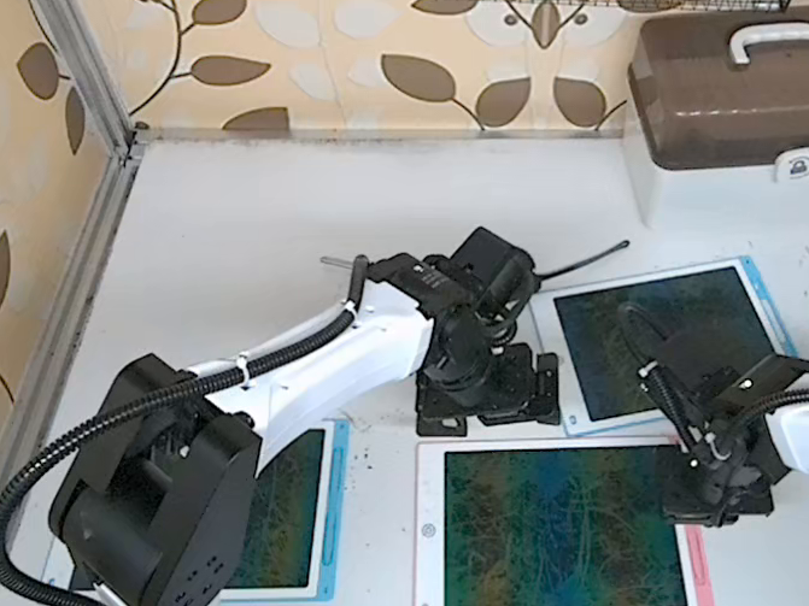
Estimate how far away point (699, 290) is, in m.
1.068
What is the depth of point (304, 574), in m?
0.861
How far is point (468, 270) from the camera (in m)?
0.726
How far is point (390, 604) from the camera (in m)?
0.851
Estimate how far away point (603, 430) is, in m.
0.961
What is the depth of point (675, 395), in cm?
74.3
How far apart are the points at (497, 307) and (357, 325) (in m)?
0.180
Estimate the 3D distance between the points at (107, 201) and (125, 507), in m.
0.832
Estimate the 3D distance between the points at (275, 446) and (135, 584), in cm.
10.0
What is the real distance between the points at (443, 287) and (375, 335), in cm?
8.6
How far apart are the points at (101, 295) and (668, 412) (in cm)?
71.5
